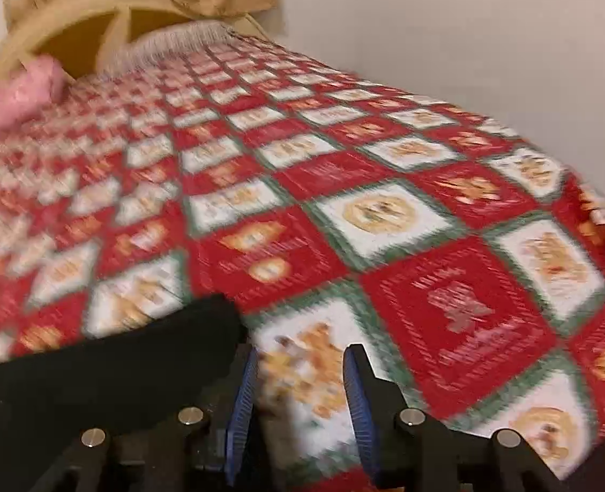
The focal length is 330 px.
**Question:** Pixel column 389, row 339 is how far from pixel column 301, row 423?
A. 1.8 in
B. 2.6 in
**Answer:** B

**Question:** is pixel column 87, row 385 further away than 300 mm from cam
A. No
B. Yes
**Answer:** A

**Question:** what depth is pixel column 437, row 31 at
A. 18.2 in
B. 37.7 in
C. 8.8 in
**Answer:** B

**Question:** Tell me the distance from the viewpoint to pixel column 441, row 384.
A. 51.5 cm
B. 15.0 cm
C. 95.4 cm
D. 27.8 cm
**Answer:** B

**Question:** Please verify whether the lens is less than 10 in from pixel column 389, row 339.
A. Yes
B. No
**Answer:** A

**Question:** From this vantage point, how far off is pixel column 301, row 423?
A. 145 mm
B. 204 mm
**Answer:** A

